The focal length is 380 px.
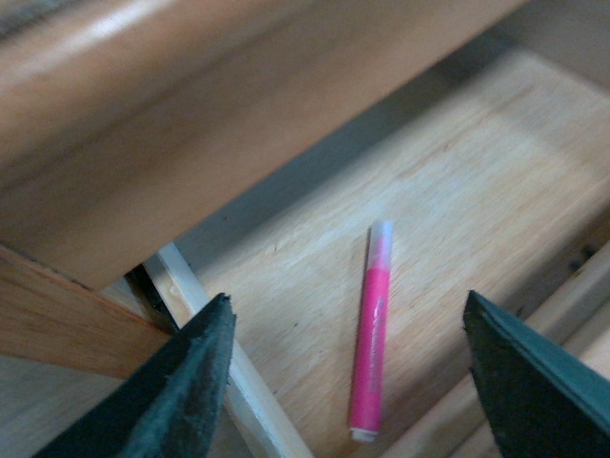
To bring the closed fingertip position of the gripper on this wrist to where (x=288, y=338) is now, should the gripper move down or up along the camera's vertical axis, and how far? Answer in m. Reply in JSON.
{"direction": "down", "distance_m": 0.049}

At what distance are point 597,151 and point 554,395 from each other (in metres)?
0.317

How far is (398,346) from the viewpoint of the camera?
0.242 metres

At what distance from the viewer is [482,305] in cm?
9.0

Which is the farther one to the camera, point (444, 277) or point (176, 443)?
point (444, 277)

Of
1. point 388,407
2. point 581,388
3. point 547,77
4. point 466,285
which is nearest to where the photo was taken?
point 581,388

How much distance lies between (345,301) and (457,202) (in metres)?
0.118

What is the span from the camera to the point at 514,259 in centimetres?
26.5

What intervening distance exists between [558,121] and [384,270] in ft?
0.694

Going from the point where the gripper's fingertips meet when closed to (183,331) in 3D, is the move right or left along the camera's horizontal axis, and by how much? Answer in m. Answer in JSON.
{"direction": "left", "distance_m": 0.037}

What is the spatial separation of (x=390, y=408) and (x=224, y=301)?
0.169 meters

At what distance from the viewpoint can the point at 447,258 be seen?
0.883ft

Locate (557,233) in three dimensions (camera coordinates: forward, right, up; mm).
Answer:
(272, 182, 1)

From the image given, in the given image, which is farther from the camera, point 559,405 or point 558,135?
point 558,135

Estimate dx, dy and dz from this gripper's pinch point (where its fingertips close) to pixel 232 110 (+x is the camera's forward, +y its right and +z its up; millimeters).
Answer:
(9, -31, 55)

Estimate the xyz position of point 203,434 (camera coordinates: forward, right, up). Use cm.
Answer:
(8.2, -2.2, -4.3)

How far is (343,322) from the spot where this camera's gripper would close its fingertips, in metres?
0.156

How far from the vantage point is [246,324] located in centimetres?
25.4

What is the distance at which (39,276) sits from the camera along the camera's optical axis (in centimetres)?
10.8

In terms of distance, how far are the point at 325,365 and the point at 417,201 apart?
141mm

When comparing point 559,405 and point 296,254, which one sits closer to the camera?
point 559,405

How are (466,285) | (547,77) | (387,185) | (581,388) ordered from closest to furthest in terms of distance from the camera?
(581,388) < (466,285) < (387,185) < (547,77)

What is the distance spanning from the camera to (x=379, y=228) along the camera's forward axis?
274 mm

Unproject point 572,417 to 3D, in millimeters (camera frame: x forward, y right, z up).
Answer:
(66, 47, -32)

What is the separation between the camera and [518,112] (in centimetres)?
32.9

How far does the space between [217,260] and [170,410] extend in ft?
0.690

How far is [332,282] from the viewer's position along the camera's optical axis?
265mm
